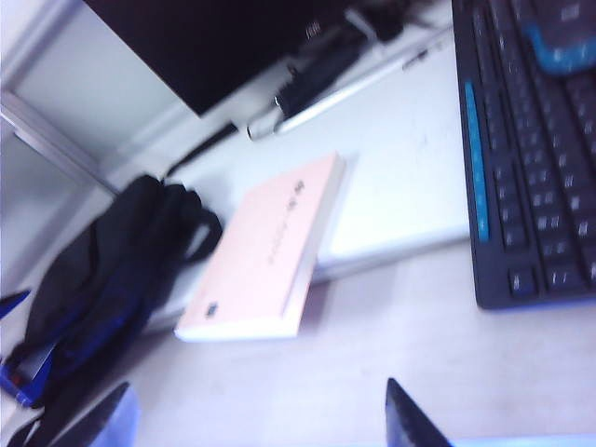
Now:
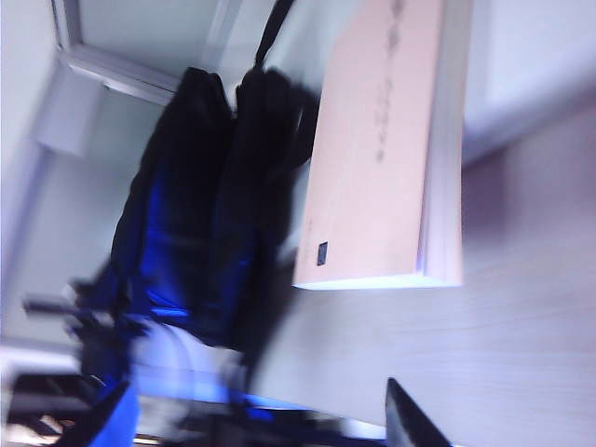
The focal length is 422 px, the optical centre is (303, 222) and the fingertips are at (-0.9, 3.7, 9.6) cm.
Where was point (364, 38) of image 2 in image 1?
[272, 197]
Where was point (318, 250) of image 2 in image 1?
[208, 306]
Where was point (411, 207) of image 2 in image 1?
[284, 288]
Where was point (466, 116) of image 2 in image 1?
[318, 255]
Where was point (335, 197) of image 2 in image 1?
[231, 278]
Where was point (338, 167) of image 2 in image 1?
[237, 261]
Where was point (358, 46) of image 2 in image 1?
[268, 199]
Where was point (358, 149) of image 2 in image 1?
[255, 254]
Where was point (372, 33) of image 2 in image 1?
[278, 196]
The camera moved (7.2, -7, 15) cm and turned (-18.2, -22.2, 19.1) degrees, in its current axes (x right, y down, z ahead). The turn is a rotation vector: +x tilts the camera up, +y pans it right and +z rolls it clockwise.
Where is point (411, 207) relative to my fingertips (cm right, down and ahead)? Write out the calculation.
Match in image 1: (284, 288)
Lens distortion: small
Corrected for the turn = (284, 288) rotated by (18.2, 22.2, -19.1) degrees = (453, 127)
Disparity in y = 127 - 207 = -80 px
Pixels from centre = 127 - 222 = -95 px
Depth = (focal length * move down - pixels from centre * move ahead) / disparity = (422 * (-7) - (-95) * 15) / (-80) = (-2954 - (-1425)) / (-80) = -1529 / (-80) = 19.1 cm
Right of the camera = (x - centre x) * depth / focal length = (411 - 303) * 19.1 / 422 = 4.9 cm
Down from the camera = (y - centre y) * depth / focal length = (207 - 222) * 19.1 / 422 = -0.7 cm
Offset = (right, down, depth) - fingertips = (4.9, -0.7, 19.1) - (-0.9, 3.7, 9.6) = (5.8, -4.4, 9.5) cm
Between the fingers? no
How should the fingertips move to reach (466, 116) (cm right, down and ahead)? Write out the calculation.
Match in image 1: (318, 255)
Lens distortion: small
Corrected for the turn = (318, 255) rotated by (18.2, 22.2, -19.1) degrees = (482, 78)
Disparity in y = 78 - 116 = -38 px
Pixels from centre = 78 - 222 = -144 px
Depth = (focal length * move down - pixels from centre * move ahead) / disparity = (422 * (-7) - (-144) * 15) / (-38) = (-2954 - (-2160)) / (-38) = -794 / (-38) = 20.9 cm
Right of the camera = (x - centre x) * depth / focal length = (466 - 303) * 20.9 / 422 = 8.1 cm
Down from the camera = (y - centre y) * depth / focal length = (116 - 222) * 20.9 / 422 = -5.2 cm
Offset = (right, down, depth) - fingertips = (8.1, -5.2, 20.9) - (-0.9, 3.7, 9.6) = (9.0, -8.9, 11.3) cm
Between the fingers? no
